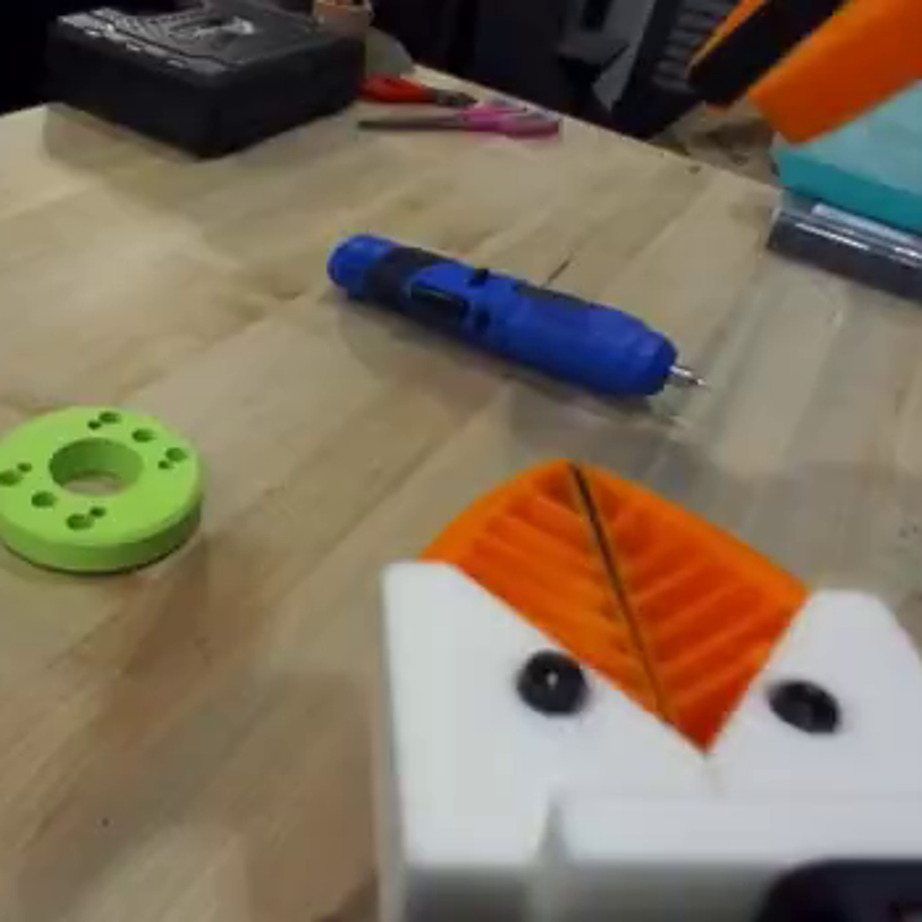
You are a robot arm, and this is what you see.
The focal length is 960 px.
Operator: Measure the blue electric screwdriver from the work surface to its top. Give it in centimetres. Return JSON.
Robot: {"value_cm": 4.1}
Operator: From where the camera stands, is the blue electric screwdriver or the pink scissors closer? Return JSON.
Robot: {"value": "blue electric screwdriver"}
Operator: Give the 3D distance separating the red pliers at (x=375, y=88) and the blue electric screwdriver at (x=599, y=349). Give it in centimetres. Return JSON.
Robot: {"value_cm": 47.7}
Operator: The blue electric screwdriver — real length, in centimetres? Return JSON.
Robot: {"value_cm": 22.5}
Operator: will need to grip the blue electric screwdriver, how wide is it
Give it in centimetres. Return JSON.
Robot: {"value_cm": 4.2}
